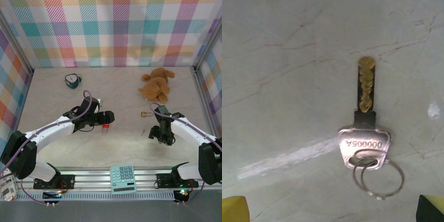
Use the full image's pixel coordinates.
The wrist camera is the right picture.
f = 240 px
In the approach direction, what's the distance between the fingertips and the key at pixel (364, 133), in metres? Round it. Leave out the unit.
0.03
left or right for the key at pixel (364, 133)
right
